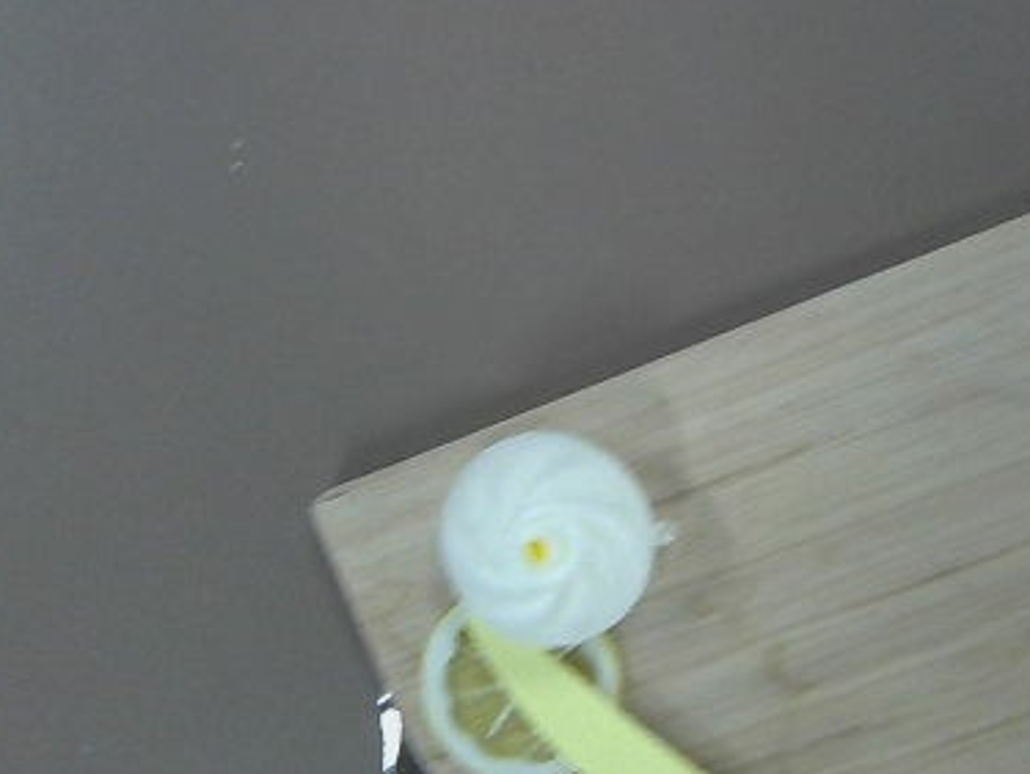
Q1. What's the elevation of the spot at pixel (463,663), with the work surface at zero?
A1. approximately 2.0 centimeters

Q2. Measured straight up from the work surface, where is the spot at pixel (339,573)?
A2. approximately 1.6 centimeters

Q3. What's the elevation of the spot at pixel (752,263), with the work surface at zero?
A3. approximately 0.0 centimeters

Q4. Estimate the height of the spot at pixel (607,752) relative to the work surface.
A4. approximately 2.5 centimeters

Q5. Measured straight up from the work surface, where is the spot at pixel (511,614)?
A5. approximately 4.9 centimeters

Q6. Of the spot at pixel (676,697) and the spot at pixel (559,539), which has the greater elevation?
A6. the spot at pixel (559,539)

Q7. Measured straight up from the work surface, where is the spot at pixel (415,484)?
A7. approximately 1.6 centimeters

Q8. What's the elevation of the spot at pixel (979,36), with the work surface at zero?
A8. approximately 0.0 centimeters

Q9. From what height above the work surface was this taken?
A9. approximately 38.9 centimeters

